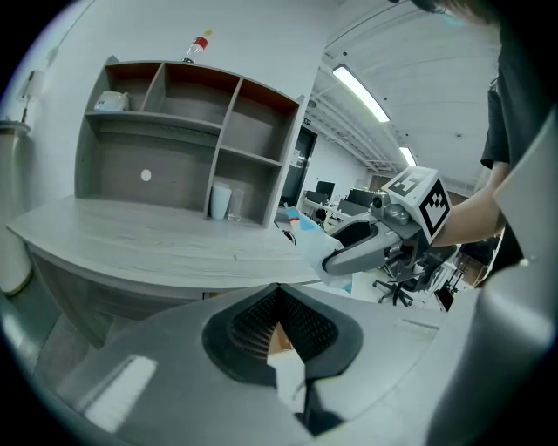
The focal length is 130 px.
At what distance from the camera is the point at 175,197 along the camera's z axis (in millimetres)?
485

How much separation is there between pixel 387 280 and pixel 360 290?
0.930m

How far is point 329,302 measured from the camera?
0.226 ft

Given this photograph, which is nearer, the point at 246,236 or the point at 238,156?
the point at 246,236

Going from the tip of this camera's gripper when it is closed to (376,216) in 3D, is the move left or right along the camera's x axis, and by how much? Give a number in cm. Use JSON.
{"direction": "right", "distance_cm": 14.2}

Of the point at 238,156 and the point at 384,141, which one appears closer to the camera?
the point at 238,156

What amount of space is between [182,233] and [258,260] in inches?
9.08

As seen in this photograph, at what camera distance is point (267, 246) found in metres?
0.420

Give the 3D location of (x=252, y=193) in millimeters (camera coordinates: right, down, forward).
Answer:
(-125, -131, 623)

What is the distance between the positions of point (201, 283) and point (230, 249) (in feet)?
0.455

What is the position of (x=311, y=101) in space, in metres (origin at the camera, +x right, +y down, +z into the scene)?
(0.623, -2.225, 1.913)

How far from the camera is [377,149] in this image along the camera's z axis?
10.200ft

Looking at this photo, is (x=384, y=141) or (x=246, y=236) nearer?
(x=246, y=236)

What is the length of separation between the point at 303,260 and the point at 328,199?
9.534 ft

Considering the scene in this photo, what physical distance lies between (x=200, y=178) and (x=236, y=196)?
0.595 ft

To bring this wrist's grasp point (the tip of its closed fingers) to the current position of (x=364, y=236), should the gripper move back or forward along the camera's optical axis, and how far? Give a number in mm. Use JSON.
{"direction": "forward", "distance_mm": 77}

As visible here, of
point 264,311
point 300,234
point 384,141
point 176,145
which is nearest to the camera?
point 264,311

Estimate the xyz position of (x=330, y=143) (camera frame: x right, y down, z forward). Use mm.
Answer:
(1636, -2453, 3656)

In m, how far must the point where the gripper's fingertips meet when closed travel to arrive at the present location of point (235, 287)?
0.161

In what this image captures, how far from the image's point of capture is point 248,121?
497mm

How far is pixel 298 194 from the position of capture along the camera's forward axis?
3.920 meters

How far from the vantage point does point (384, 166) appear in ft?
13.207

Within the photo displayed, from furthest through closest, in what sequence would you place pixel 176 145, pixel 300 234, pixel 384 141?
pixel 384 141
pixel 176 145
pixel 300 234

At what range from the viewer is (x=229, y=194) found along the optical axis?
1.690ft

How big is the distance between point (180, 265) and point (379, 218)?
0.362 m

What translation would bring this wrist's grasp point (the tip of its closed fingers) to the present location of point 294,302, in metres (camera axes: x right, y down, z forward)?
(0.003, 0.003, -0.028)

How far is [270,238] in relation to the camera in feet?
1.609
